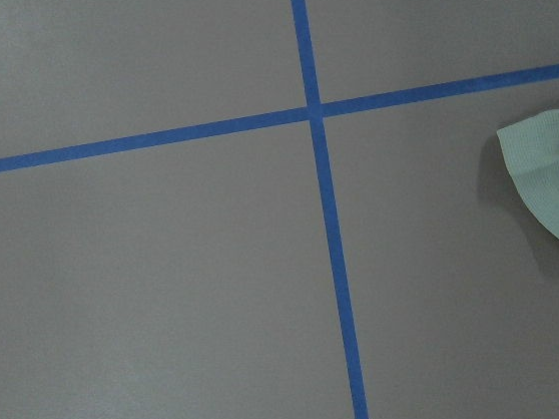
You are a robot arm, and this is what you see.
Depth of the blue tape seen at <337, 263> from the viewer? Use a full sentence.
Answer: The blue tape seen at <337, 263> sits 34.3 cm from the camera.
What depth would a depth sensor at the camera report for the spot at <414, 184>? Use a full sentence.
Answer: Seen from the camera, the spot at <414, 184> lies at a depth of 33.8 cm.
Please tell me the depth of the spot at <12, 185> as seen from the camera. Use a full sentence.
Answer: The spot at <12, 185> appears at a camera distance of 34.8 cm.
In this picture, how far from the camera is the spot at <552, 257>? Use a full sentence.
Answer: Along the camera's viewing axis, the spot at <552, 257> is 33.7 cm out.
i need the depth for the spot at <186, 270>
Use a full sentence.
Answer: The spot at <186, 270> has a depth from the camera of 34.7 cm.
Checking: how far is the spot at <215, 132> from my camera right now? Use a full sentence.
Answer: Relative to the camera, the spot at <215, 132> sits at a depth of 33.9 cm.
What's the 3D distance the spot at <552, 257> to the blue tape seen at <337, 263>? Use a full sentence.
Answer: As the crow flies, the spot at <552, 257> to the blue tape seen at <337, 263> is 15.2 cm.
